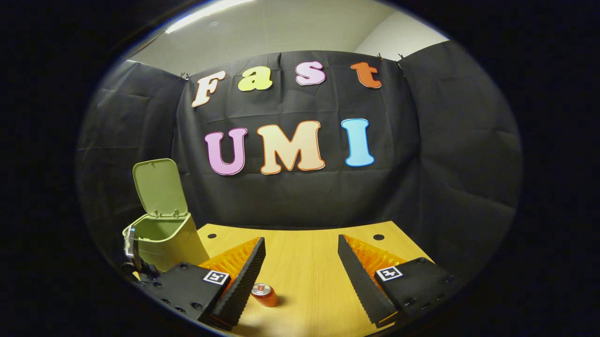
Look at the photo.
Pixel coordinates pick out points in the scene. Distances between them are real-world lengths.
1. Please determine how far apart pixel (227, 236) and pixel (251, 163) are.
45.8 centimeters
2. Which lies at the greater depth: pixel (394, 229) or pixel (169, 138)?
pixel (169, 138)
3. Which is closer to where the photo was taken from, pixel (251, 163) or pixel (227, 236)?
pixel (227, 236)
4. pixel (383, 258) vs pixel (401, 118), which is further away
pixel (401, 118)
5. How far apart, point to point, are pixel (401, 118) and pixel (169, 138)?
157.0 centimeters
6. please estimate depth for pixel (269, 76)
75.0 centimeters
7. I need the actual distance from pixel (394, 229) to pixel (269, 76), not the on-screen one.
124.2 centimeters
